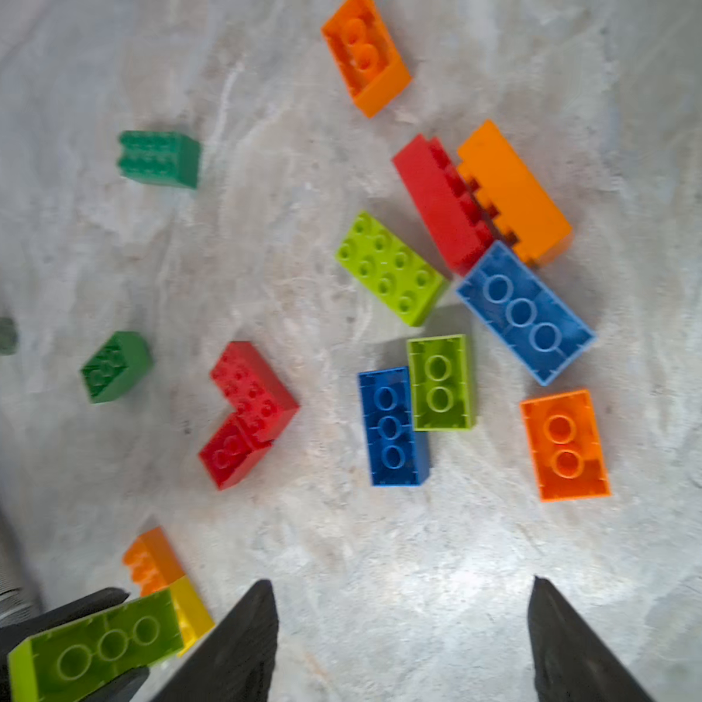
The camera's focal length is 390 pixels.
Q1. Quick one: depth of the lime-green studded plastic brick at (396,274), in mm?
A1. Around 222 millimetres.

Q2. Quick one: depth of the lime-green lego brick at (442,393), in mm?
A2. Around 221 millimetres.

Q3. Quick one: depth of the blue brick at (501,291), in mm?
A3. Around 202 millimetres.

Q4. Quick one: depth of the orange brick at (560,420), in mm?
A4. Around 198 millimetres.

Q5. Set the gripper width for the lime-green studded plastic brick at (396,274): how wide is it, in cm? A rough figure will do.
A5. 3 centimetres, roughly.

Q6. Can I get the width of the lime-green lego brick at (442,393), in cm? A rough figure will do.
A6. I'd estimate 3 centimetres.

